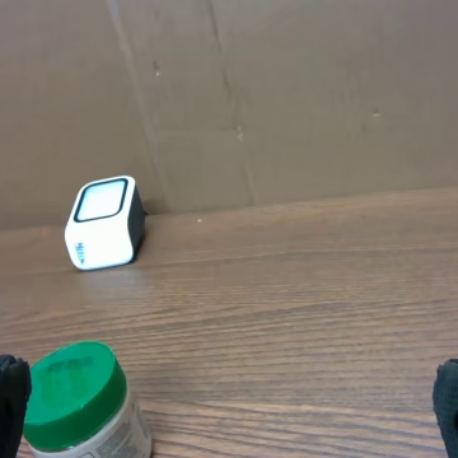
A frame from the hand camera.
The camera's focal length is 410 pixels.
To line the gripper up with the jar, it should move 8.8 cm to the left and 12.9 cm down.
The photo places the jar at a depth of 23.5 cm.
